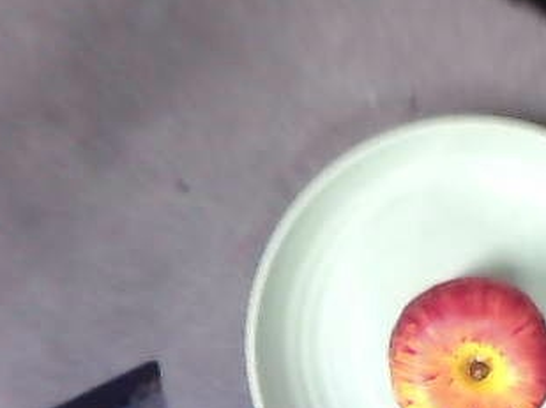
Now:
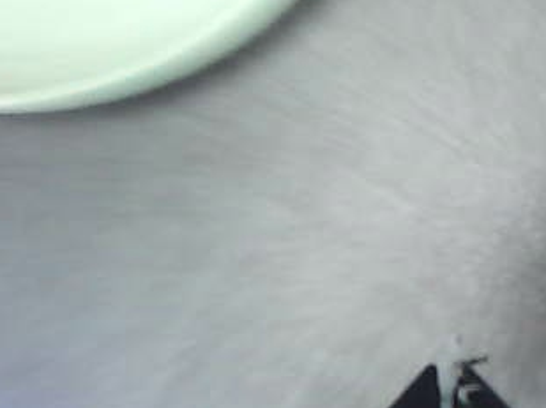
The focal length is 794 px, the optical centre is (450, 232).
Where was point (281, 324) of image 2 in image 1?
out of view
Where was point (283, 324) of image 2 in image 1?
out of view
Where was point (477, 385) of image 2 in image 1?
on the gripper
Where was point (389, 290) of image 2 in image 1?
out of view
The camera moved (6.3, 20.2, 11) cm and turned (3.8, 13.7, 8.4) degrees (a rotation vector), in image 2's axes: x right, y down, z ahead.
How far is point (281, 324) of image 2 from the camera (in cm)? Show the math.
In image 1: out of view, so can't triangulate
Estimated depth ≈ 23.6 cm
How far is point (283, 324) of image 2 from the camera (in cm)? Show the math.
In image 1: out of view, so can't triangulate
Estimated depth ≈ 23.6 cm
